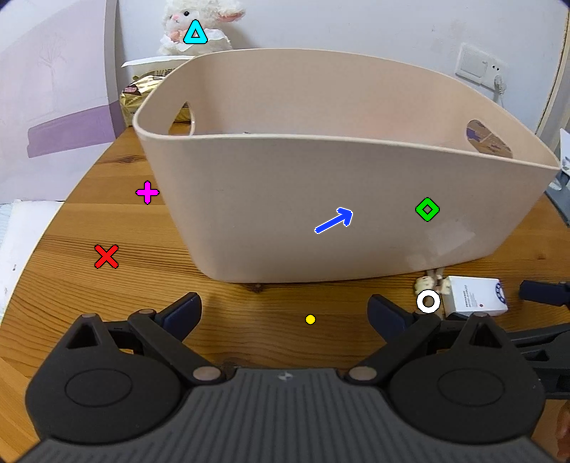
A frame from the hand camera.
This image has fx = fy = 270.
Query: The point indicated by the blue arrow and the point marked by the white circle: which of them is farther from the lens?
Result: the point marked by the white circle
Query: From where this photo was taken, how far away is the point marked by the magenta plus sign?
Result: 24.6 cm
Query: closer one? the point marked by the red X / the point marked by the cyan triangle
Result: the point marked by the red X
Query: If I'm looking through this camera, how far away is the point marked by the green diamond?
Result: 11.7 cm
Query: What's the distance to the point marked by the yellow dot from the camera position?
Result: 16.6 cm
